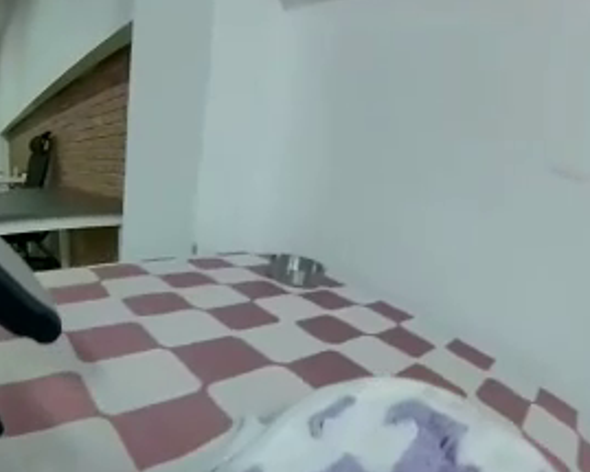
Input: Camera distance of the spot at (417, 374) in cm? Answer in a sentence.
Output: The image puts the spot at (417, 374) at a depth of 37.7 centimeters.
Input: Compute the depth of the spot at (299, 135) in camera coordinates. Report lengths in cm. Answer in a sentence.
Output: In camera coordinates, the spot at (299, 135) has a depth of 78.2 centimeters.
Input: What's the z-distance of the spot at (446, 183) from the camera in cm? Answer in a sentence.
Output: The spot at (446, 183) has a depth from the camera of 60.1 centimeters.
